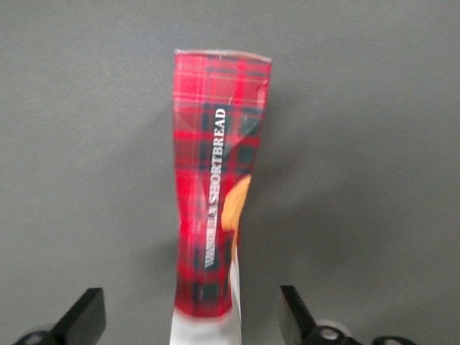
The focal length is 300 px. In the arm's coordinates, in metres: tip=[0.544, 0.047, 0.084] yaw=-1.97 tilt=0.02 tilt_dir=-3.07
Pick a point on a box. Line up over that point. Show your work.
Box: pixel (217, 172)
Spot straight below the gripper: (189, 288)
Gap right in the image ~ 0.015 m
Gap up in the image ~ 0.065 m
Image right, in the arm's axes = (cos(yaw), sin(yaw)) = (cos(-1.97), sin(-1.97)) = (-0.389, -0.921)
Image up, in the arm's axes = (-sin(yaw), cos(yaw)) = (0.921, -0.389)
Move = gap right * image right + gap up * image up = 0.015 * (-0.389, -0.921) + 0.065 * (0.921, -0.389) = (0.054, -0.039) m
Target = tip + move = (0.544, 0.047) + (0.054, -0.039) = (0.598, 0.008) m
Length of the move = sqrt(0.054**2 + (-0.039)**2) = 0.067 m
Already lined up (within 0.02 m)? 0.067 >= 0.02, so no
